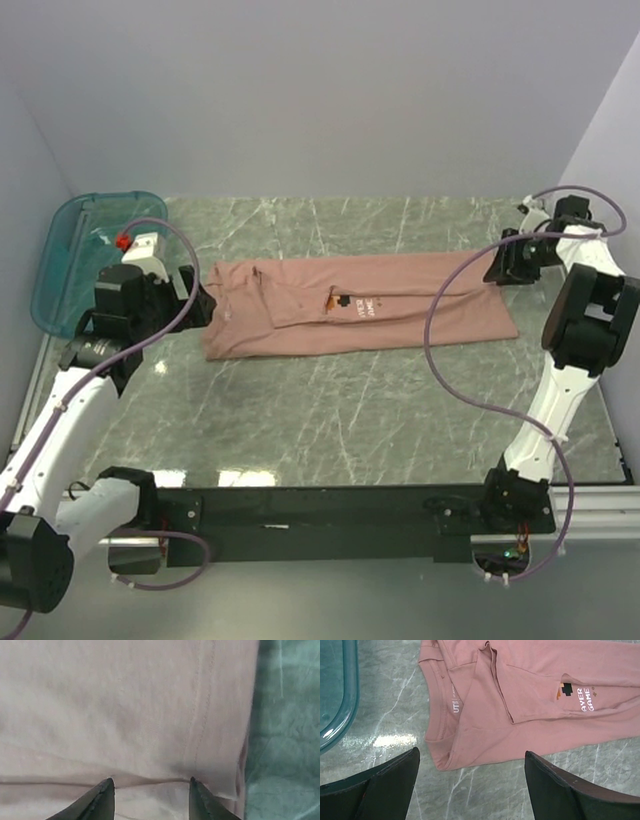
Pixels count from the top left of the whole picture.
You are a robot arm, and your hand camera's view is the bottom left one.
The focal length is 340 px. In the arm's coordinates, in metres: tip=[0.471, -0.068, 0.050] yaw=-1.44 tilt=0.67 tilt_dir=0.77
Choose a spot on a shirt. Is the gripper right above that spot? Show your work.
Shirt: at (51, 669)
Spot straight below the gripper: (177, 763)
Error right in the picture ≈ -0.079 m
Error up in the picture ≈ 0.043 m
Picture right, in the arm's axes = (cos(yaw), sin(yaw)) = (cos(-1.44), sin(-1.44)) = (0.130, -0.991)
Picture up, in the arm's axes = (-sin(yaw), cos(yaw)) = (0.991, 0.130)
Move = error right × picture right + error up × picture up = -0.079 × (0.130, -0.991) + 0.043 × (0.991, 0.130) = (0.032, 0.084) m
New position = tip + move = (0.471, -0.068) + (0.032, 0.084) = (0.503, 0.016) m
Distance to move = √(0.032² + 0.084²) = 0.090 m
Lined up (within 0.02 m)? 0.090 ≥ 0.02, so no
